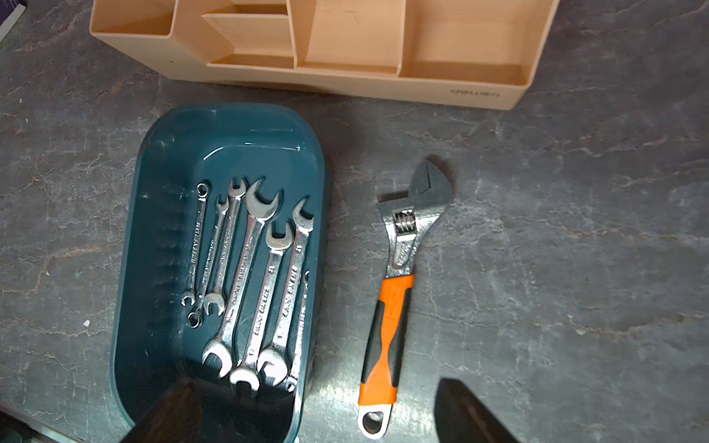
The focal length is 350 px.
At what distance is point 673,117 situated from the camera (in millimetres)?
263

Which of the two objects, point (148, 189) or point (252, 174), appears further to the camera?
point (252, 174)

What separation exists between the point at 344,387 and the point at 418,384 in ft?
0.198

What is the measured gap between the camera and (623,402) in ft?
0.857

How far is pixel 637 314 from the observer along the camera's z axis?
262 mm

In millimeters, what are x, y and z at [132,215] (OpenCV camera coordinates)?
(-186, -5, 270)

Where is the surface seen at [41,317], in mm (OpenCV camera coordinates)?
(-366, 105, 367)

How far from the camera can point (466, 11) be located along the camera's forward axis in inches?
10.42

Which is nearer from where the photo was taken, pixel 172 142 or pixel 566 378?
pixel 566 378

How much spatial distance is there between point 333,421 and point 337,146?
0.712 ft

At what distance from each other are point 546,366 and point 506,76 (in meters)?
0.199

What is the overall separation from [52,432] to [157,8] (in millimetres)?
440

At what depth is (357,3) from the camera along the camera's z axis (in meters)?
0.272

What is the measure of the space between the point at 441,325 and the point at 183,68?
1.002 feet

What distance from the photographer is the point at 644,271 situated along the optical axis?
0.860 feet

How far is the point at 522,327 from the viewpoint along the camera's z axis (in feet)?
0.899

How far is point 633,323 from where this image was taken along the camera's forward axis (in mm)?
262

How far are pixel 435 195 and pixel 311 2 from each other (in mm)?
171

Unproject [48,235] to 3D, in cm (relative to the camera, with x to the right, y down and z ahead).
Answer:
(-36.3, 1.6, 37.1)

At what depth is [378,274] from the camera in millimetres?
295
